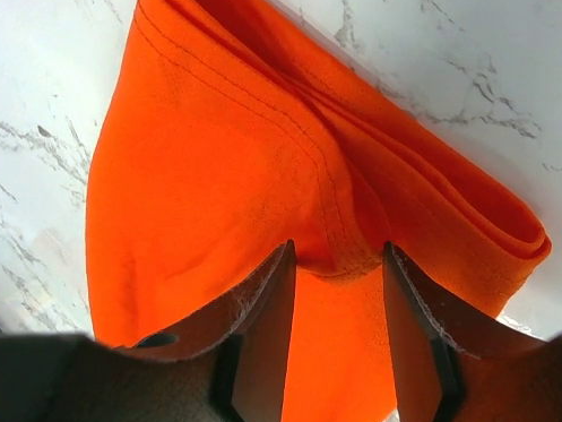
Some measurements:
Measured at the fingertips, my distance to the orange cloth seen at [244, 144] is 5.7 centimetres.
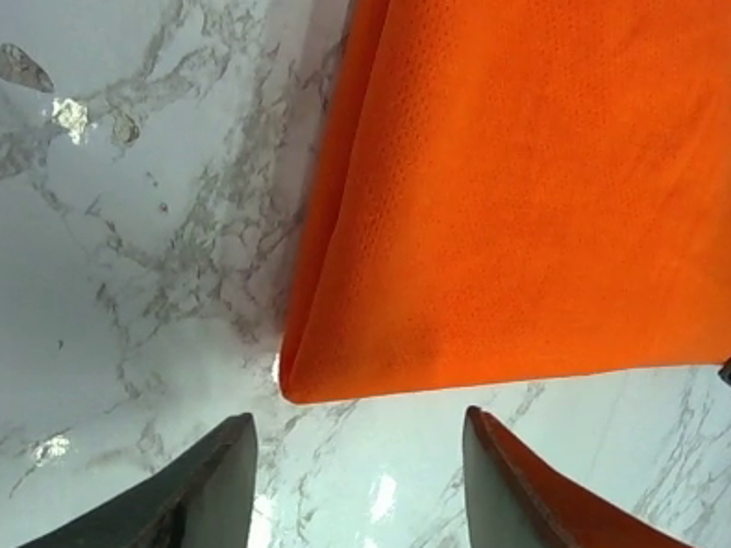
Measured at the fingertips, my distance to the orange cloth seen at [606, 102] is 9.8 centimetres.
